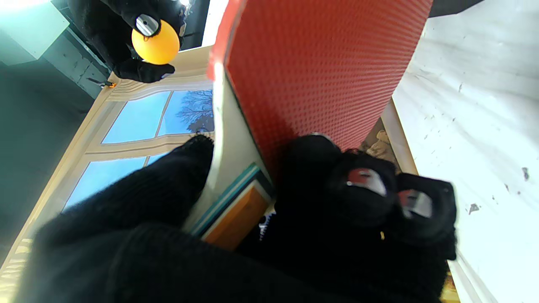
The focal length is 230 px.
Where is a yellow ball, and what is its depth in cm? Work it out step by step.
Location: (158, 47)
Edge pixels: (136, 51), (178, 37)
Size in the image = √((178 - 136)² + (51 - 37)²) = 44 px
Real size ≈ 3.9 cm
Depth = focal length × real size / size in the image = 230 × 3.9 / 44 = 20.4 cm
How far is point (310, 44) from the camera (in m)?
0.084
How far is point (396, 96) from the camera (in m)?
0.502
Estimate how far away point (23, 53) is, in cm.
166.4
